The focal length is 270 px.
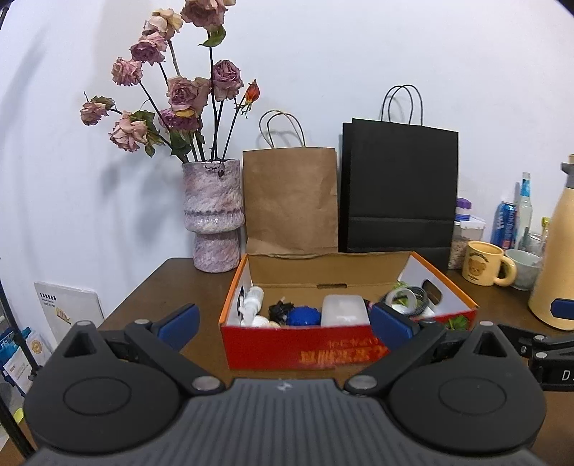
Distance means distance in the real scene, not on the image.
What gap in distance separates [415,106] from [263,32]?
416mm

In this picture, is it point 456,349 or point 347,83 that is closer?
point 456,349

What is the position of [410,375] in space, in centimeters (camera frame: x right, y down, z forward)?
(3.3, 3.6, 5.8)

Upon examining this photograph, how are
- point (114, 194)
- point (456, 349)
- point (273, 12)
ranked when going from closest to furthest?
point (456, 349) → point (273, 12) → point (114, 194)

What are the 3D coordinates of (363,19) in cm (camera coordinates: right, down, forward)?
(19.6, -55.2, 47.9)

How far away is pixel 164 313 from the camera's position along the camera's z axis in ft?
1.343

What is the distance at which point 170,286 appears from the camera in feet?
1.662

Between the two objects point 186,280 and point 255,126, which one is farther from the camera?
point 255,126

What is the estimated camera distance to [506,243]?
585 mm

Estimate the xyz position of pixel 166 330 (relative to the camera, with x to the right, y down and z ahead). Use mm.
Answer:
(-50, 38, 100)

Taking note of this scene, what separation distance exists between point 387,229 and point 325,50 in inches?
17.52

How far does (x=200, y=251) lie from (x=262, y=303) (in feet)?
0.666

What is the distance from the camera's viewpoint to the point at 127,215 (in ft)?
2.155

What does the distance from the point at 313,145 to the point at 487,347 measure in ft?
1.898

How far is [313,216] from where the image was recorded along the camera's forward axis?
0.568 meters

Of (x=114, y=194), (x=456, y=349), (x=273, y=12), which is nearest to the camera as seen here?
(x=456, y=349)

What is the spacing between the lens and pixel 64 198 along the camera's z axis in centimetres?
64.4

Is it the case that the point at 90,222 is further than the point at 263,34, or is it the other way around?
the point at 90,222

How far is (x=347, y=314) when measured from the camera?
339 mm

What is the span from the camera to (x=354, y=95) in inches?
21.63

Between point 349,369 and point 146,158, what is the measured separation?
0.659 m

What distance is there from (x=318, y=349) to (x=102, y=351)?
254mm

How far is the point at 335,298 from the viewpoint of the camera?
0.383 m
